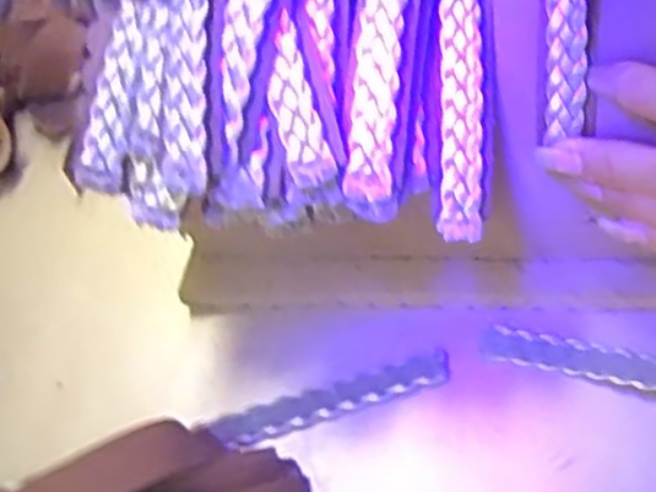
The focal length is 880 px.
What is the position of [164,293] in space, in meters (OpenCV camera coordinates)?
(-0.062, 0.018, 0.385)

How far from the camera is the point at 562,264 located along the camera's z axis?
1.078 ft

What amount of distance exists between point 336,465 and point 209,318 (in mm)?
82

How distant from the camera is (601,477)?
299 mm

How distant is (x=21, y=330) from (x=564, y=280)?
216mm

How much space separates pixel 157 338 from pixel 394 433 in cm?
10.6

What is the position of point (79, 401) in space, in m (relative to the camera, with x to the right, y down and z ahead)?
(-0.088, 0.057, 0.366)

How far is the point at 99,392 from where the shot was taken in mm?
366

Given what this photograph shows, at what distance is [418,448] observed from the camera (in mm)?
322

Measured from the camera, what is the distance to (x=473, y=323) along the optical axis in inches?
13.11

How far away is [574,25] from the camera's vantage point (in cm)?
25.8

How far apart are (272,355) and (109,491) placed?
7.9 cm

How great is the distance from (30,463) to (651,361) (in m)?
0.225

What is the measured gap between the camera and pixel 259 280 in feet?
1.178

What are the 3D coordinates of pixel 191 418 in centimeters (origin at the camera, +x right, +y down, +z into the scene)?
(-4.6, 6.2, 34.8)

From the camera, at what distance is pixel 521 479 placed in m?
0.308

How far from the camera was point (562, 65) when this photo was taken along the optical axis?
26.6cm
